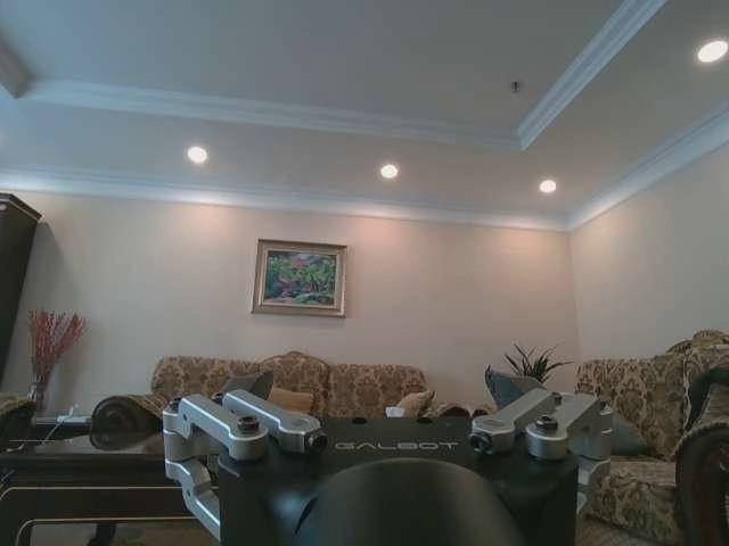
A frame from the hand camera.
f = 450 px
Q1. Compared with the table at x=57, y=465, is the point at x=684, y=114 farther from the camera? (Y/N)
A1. Y.

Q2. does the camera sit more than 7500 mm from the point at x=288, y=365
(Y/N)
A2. N.

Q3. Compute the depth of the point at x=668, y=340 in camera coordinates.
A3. 309.0 cm.

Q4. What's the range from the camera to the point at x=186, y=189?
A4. 388.4 cm.

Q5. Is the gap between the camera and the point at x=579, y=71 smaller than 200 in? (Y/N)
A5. Y.

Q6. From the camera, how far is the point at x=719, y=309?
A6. 274.2 cm.

